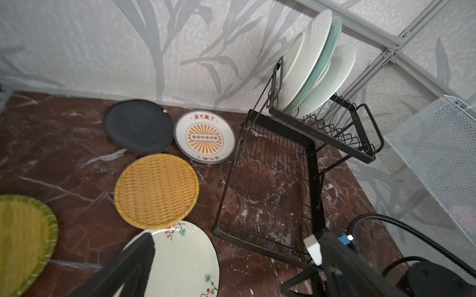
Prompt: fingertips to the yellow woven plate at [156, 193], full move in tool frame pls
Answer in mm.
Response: 188 to the left, 180 down, 250 forward

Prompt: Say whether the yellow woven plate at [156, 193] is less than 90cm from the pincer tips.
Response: Yes

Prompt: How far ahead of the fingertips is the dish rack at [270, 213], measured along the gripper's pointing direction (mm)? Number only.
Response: 293

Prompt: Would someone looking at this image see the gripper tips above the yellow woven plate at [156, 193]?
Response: No

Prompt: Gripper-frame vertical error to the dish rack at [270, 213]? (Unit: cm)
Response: 29.2 down

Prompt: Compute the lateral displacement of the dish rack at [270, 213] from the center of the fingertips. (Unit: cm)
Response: 10.1 to the right

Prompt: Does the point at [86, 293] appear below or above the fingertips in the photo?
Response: Below

